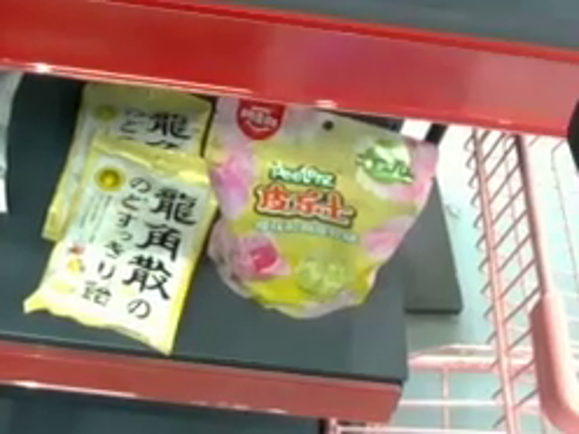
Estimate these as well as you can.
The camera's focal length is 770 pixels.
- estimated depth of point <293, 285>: 67.4 cm.
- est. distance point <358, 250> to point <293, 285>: 7.2 cm.
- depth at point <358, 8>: 31.7 cm.
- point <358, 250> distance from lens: 63.8 cm.
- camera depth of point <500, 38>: 32.8 cm.
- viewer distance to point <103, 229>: 68.3 cm.
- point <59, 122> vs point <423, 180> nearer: Point <423, 180>.
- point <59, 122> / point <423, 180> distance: 38.8 cm.
